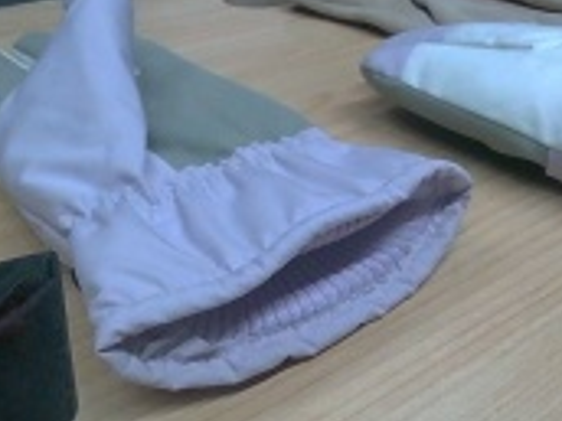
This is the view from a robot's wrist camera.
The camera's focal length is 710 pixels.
The z-distance from the camera to the point at 272,1 is forty-nine centimetres.
Ranking the point at 540,63 and the point at 236,334 by depth, the farther comes out as the point at 540,63.
As the crow flies, the point at 236,334 to the point at 351,239 is five centimetres.
Between the point at 44,151 and the point at 419,412, the one lying at greater depth is the point at 44,151.
Going straight from the point at 44,151 to the point at 292,334 covers ten centimetres.
The z-distance from the camera to the point at 351,239 is twenty-one centimetres.
The distance of the point at 540,63 from the point at 272,1 is about twenty-six centimetres.
From where the picture was taken, the point at 292,334 is about nineteen centimetres away.
